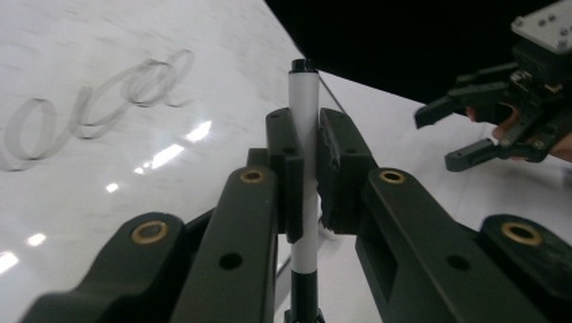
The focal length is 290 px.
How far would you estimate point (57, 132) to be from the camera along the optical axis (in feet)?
0.554

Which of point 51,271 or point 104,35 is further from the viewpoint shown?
point 104,35

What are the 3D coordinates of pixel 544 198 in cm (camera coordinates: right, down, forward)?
(29.9, 4.3, 33.7)

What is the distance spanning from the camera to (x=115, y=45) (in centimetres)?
20.3

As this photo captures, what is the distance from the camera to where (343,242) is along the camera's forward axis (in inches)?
10.99

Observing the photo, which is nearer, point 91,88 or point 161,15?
point 91,88

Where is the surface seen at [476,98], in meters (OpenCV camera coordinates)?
(0.196, -0.065, 0.298)

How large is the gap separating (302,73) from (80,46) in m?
0.171

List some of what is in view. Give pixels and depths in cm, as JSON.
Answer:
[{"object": "white marker", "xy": [304, 115], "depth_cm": 10.5}]

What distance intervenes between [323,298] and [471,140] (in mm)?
321

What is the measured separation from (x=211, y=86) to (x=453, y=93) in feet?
0.818

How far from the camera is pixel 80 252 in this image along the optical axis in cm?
15.8

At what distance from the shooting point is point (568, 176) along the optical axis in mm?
369

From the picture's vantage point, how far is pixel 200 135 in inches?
8.64

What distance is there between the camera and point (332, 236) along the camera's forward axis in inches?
11.04

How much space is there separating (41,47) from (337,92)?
0.405 meters

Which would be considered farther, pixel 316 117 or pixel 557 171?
pixel 557 171

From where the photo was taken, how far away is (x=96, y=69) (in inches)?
7.54
